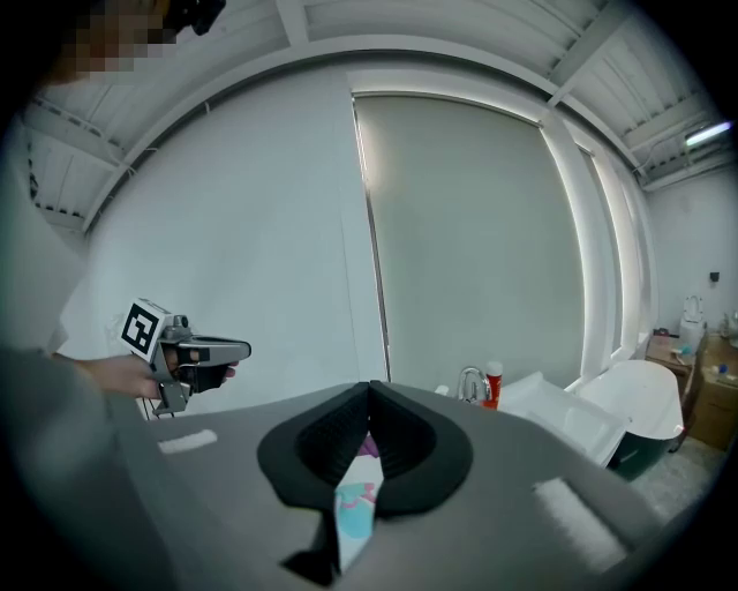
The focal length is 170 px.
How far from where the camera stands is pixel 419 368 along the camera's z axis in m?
0.737

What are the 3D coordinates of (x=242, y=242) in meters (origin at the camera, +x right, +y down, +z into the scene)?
(-0.486, -0.200, 0.571)

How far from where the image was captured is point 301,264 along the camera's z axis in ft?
1.883

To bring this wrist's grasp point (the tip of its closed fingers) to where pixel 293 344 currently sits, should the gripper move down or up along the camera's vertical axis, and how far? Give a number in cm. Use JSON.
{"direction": "down", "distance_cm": 12.2}

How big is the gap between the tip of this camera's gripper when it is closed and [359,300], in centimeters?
47.0

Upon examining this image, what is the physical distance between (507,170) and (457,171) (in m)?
0.387

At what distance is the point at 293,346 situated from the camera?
57.6 centimetres

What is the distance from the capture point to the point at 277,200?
1.873 feet

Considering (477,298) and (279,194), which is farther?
(477,298)

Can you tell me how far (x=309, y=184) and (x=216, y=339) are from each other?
59.7cm

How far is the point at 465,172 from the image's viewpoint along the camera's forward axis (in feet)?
2.421

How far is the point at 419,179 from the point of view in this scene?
733 millimetres

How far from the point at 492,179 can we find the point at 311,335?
46.71 inches

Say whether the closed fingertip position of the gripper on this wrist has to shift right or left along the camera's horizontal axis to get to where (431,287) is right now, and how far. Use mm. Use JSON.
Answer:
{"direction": "right", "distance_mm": 279}

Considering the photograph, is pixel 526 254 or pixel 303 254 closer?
pixel 303 254

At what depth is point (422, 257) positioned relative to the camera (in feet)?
2.410

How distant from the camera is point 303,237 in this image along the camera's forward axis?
57.3 cm

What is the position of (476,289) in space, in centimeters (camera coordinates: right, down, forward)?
(50.2, -2.7, 74.1)

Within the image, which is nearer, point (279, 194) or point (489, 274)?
point (279, 194)

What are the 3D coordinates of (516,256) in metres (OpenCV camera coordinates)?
(0.766, -0.200, 0.745)

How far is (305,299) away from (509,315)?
3.112ft

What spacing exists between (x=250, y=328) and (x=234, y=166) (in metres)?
0.728

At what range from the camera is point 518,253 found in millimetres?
745

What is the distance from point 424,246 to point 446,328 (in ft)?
1.241

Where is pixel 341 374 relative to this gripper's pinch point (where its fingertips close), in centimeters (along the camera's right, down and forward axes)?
(-9.0, 22.7, 47.2)
